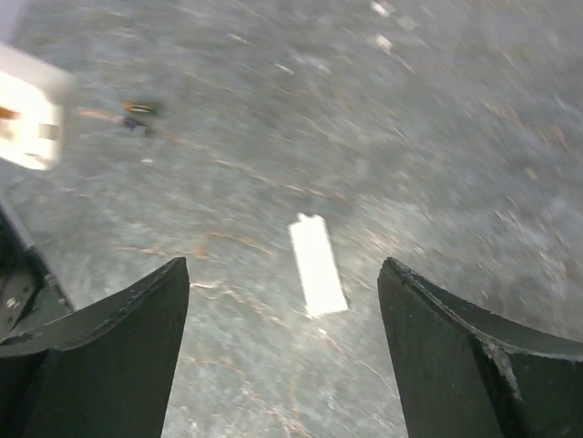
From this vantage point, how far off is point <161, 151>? 0.34 meters
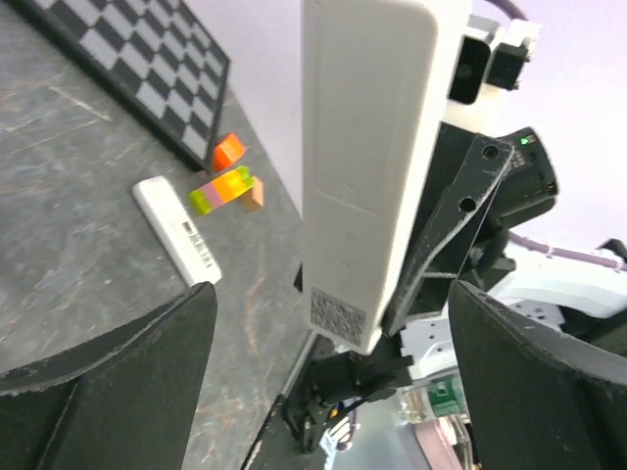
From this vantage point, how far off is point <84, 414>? 0.07 meters
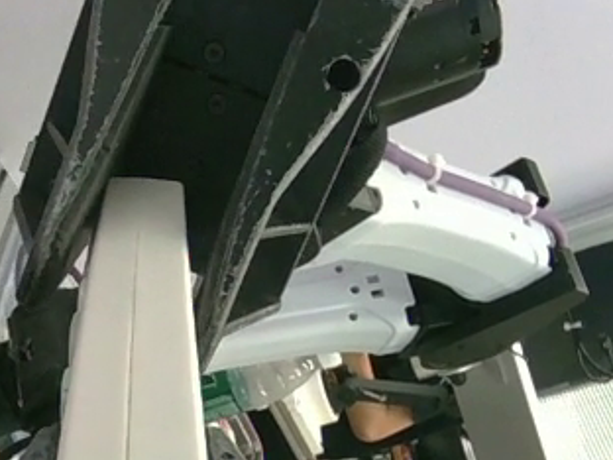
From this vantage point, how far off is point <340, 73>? 0.21 meters
